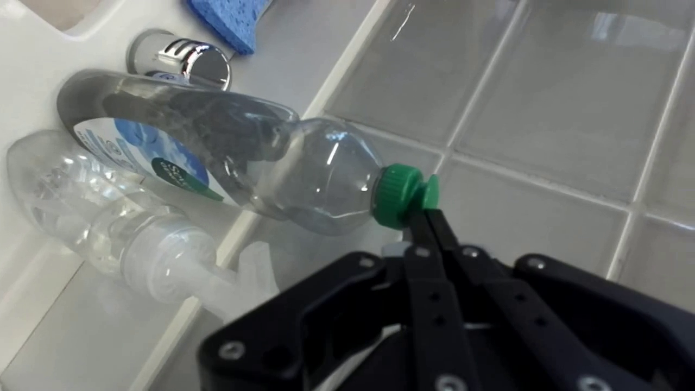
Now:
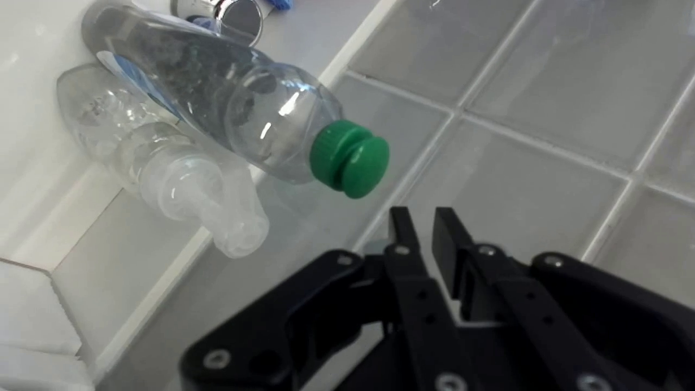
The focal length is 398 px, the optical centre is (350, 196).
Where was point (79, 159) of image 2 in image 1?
[29, 240]
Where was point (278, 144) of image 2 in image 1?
moved
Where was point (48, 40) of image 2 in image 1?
out of view
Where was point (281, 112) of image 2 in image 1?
moved
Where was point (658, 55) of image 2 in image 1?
[631, 88]
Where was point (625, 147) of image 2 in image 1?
[618, 179]
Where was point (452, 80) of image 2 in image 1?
[436, 121]
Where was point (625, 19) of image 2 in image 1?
[593, 54]
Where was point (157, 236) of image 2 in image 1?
[132, 317]
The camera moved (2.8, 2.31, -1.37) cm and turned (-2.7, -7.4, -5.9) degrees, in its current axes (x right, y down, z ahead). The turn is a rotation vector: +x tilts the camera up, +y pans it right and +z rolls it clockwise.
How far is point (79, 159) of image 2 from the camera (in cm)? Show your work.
Same point in image 1: (29, 240)
Lens distortion: small
With the camera's turn undone = (29, 240) rotated by (2.7, 7.4, 5.9) degrees = (105, 190)
Disparity in y = 190 − 159 = 31 px
Pixels from centre = 190 − 196 = -6 px
Depth = (focal length × move down − pixels from centre × move ahead) / disparity = (398 × 2.31 − (-6) × (-1.37)) / 31 = (919.38 − 8.22) / 31 = 911.16 / 31 = 29.4 cm
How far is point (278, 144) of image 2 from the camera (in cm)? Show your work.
Same point in image 1: it moved, so can't triangulate
Depth by eye ≈ 17.4 cm
